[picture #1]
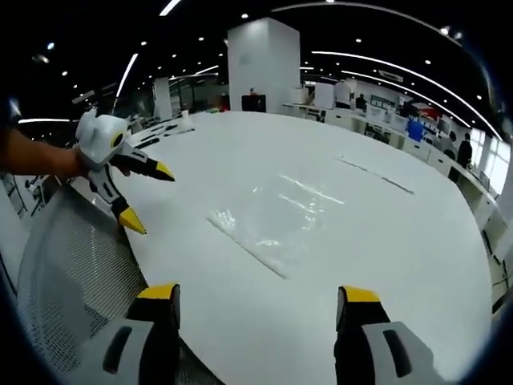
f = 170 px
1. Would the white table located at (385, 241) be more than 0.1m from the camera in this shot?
Yes.
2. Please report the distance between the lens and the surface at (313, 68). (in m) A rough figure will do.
3.8
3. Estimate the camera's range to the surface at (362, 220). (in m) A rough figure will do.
0.3
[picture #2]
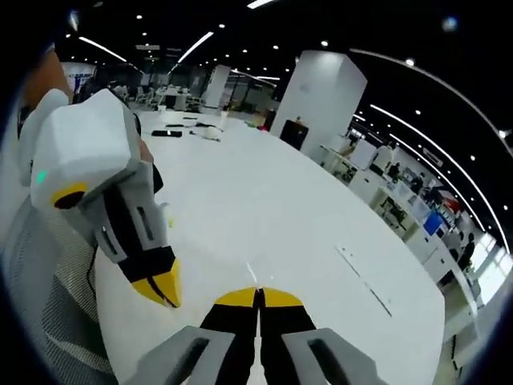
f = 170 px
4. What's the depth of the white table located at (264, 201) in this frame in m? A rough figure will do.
0.5
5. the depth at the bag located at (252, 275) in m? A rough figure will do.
0.3
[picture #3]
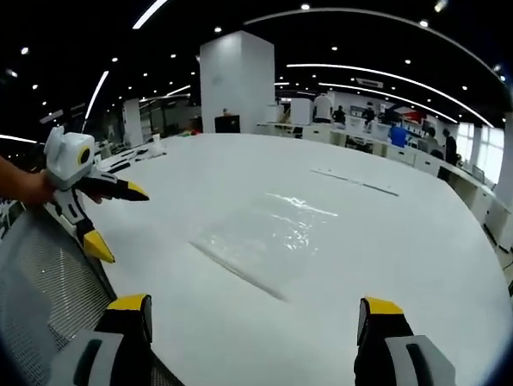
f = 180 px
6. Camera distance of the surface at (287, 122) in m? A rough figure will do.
2.4
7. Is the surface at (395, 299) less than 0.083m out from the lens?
No.
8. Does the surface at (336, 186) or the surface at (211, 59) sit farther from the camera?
surface at (211, 59)
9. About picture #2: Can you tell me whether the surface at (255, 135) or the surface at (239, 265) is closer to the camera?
surface at (239, 265)
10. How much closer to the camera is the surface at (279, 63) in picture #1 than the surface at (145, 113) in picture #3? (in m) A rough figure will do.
2.4
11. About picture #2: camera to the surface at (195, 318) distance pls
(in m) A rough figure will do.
0.2
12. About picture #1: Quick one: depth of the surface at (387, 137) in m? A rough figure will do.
2.7
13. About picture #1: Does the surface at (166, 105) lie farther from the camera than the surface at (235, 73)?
Yes.
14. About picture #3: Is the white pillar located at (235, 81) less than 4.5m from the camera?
Yes.
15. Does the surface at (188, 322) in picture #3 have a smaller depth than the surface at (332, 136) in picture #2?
Yes.
